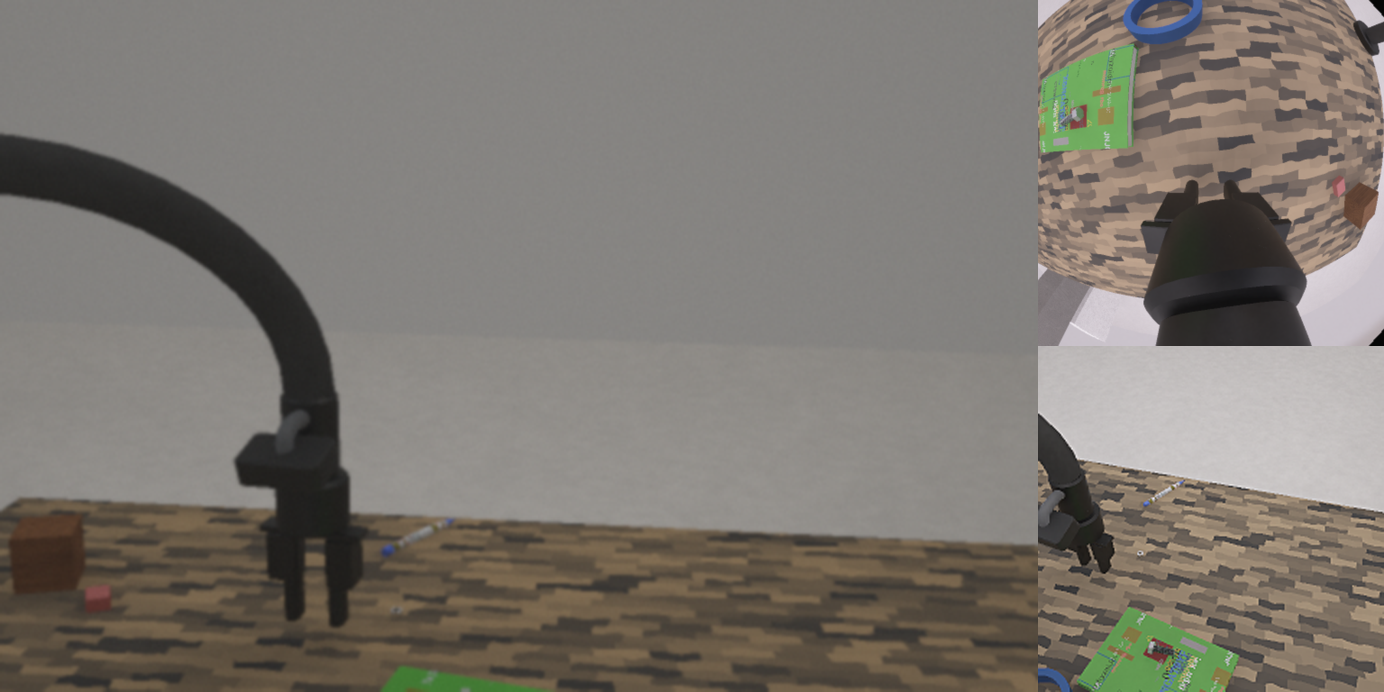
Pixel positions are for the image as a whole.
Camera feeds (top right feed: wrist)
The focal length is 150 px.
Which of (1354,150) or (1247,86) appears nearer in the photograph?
(1247,86)

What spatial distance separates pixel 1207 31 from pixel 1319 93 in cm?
16.7

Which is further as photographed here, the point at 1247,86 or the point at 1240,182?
the point at 1240,182

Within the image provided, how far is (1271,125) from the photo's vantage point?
0.539ft

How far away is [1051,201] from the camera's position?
6.74 inches

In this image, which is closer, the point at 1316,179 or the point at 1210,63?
the point at 1210,63

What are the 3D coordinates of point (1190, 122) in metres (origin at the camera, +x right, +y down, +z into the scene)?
(-0.021, -0.056, 0.158)

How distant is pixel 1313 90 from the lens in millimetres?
153

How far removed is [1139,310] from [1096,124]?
9.600 feet

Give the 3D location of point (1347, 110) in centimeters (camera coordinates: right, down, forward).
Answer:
(22.6, -10.0, 16.2)

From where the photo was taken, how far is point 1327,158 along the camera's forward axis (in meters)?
0.181

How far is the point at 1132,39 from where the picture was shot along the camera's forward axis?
0.391 ft

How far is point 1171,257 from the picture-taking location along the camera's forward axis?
39 millimetres

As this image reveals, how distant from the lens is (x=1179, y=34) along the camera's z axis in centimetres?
11.8

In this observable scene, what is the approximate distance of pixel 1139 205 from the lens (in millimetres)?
182

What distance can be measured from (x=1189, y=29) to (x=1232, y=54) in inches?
2.30

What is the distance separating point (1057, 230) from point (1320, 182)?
51.5 centimetres
